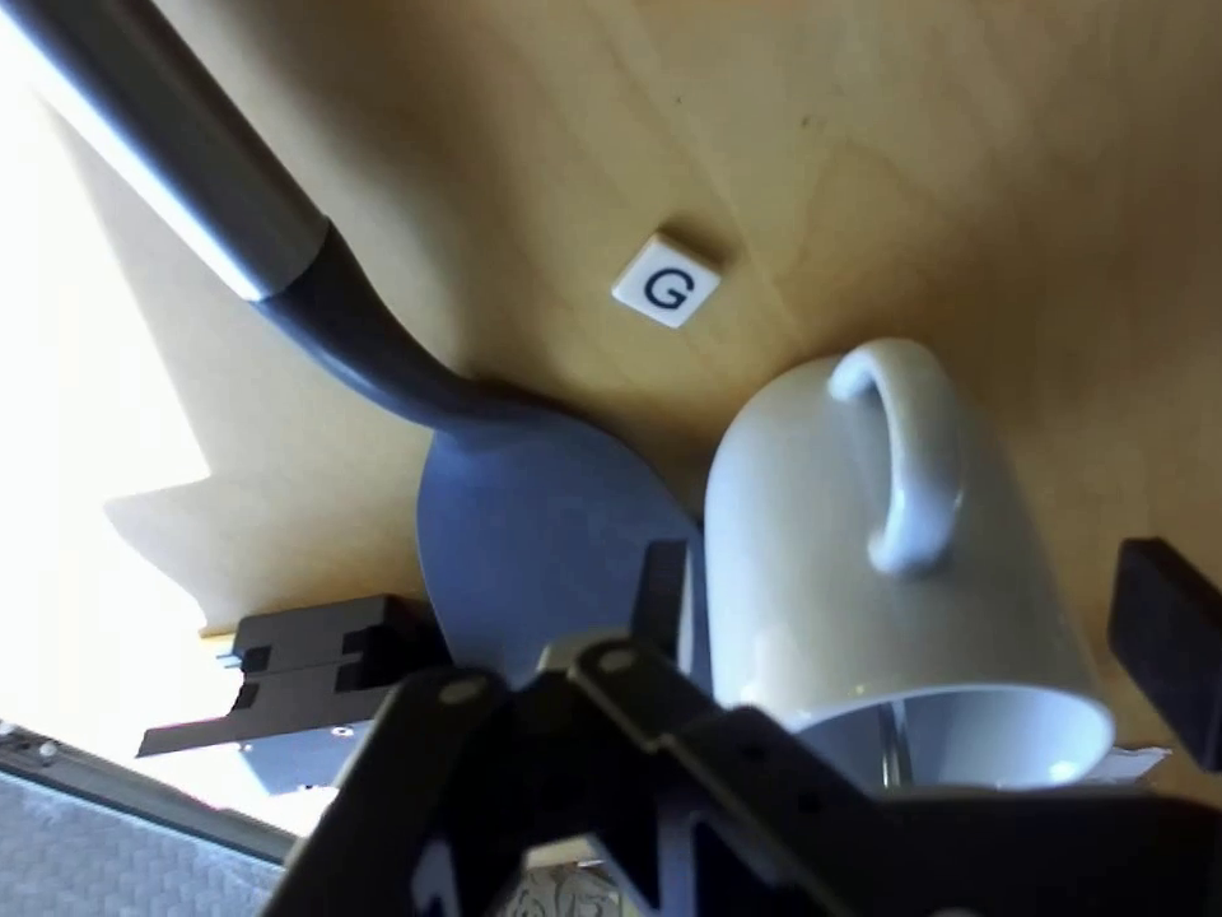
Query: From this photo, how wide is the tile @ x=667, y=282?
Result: 0.7 in
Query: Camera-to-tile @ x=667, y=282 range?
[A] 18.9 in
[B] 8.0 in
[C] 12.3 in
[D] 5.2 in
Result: B
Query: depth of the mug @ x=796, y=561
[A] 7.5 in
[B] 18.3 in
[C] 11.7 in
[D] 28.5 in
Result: A
